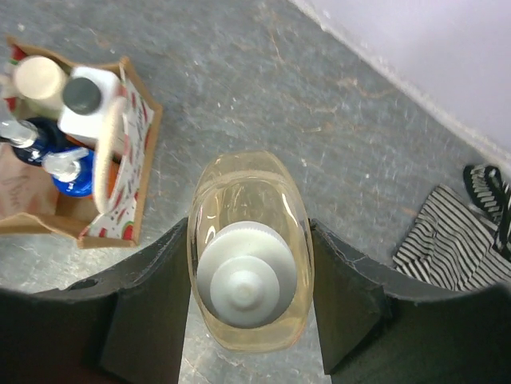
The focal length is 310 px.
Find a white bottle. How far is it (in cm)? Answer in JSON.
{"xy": [93, 88], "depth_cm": 30.7}
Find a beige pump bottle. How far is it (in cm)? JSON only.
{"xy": [251, 259], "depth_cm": 10.2}
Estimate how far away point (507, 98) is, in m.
0.451
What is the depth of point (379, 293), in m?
0.067
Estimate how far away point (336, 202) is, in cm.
50.3
